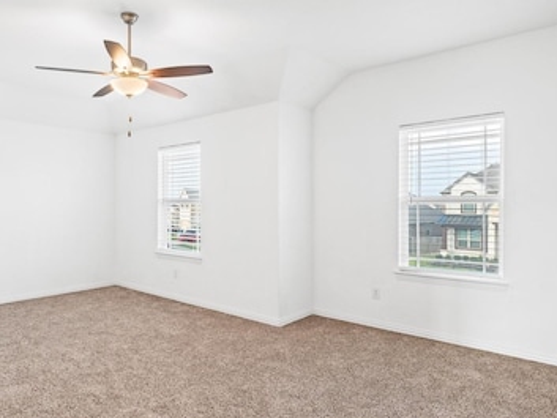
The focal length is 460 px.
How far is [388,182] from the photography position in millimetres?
4796

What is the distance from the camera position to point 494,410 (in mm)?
3131

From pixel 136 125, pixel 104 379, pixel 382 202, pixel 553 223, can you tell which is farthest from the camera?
pixel 136 125

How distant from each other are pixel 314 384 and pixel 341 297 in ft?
5.96

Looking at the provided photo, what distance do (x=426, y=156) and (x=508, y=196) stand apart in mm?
794

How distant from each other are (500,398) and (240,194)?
303cm

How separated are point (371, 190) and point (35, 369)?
11.5 feet

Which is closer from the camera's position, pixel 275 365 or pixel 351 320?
pixel 275 365

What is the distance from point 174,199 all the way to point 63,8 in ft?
10.6

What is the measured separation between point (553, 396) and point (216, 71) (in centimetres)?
389

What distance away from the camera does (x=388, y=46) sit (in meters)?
4.26

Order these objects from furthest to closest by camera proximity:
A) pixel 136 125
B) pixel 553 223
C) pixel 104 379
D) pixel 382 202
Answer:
pixel 136 125 > pixel 382 202 > pixel 553 223 > pixel 104 379

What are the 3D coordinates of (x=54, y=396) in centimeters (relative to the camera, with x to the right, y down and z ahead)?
(-150, 126, 295)

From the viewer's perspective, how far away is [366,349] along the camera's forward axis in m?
4.19

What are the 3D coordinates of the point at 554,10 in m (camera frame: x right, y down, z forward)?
(1.98, -1.46, 3.66)

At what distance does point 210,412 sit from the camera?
2851 millimetres

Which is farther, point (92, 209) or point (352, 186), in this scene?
point (92, 209)

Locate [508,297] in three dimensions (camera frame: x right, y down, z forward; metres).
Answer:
(1.90, 0.74, 4.22)

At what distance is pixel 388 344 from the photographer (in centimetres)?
435

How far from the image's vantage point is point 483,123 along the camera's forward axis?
436 centimetres

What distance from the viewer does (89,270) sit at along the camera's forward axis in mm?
6421

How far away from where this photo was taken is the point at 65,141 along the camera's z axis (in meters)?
6.09

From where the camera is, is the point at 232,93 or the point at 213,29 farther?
the point at 232,93
